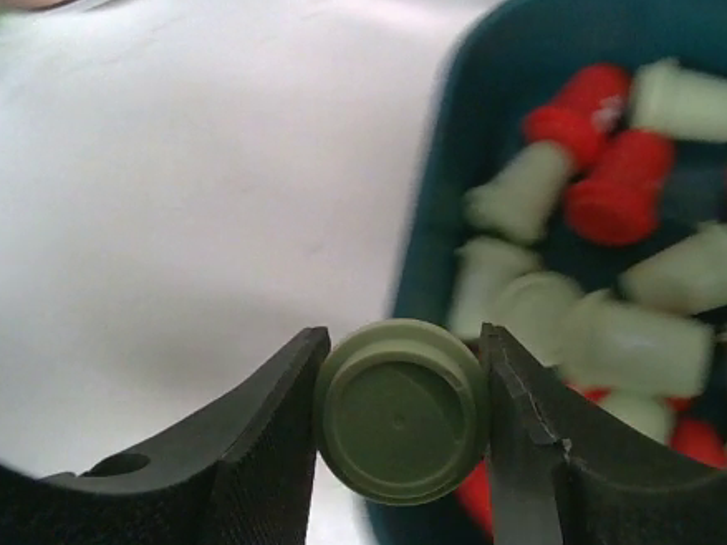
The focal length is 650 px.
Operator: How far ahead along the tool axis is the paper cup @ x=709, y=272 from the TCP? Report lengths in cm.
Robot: 7.3
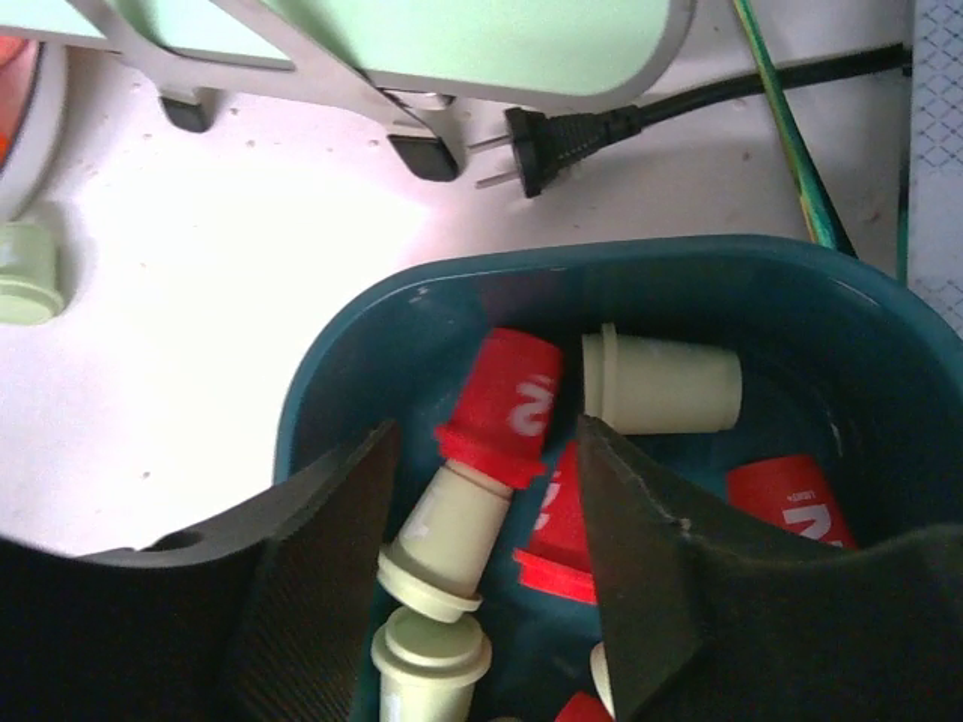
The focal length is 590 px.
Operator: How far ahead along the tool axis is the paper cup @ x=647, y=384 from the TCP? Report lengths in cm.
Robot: 1.8
